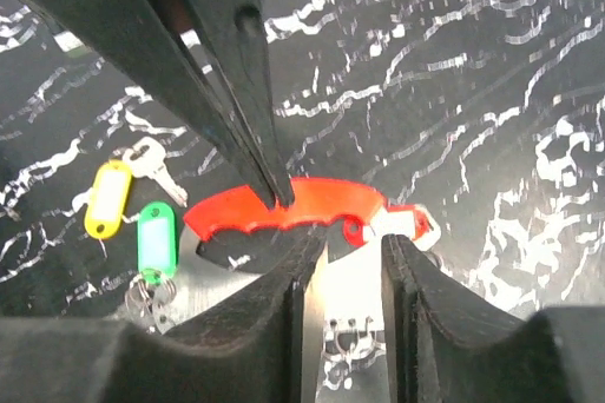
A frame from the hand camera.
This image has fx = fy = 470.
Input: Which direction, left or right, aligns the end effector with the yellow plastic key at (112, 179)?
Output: left
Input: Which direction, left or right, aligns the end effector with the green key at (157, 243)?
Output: left
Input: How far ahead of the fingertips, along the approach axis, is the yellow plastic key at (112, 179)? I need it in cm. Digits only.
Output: 10.2
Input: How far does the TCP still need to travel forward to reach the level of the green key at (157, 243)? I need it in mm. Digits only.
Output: 64
